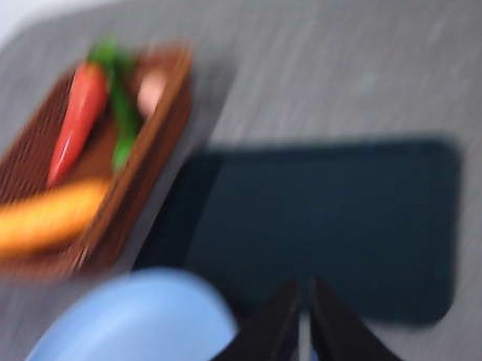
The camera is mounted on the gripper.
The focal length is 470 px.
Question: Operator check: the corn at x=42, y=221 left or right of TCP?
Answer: Left.

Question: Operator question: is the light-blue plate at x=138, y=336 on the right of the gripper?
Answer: Nope.

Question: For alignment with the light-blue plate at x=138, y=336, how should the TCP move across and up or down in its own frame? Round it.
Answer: Left: 13 cm, then down: 18 cm.

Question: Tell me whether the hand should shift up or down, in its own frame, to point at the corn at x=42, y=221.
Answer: Down.

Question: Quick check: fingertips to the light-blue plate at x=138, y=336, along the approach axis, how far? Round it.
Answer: 20 cm.

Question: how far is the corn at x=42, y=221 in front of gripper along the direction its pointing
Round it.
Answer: 29 cm.

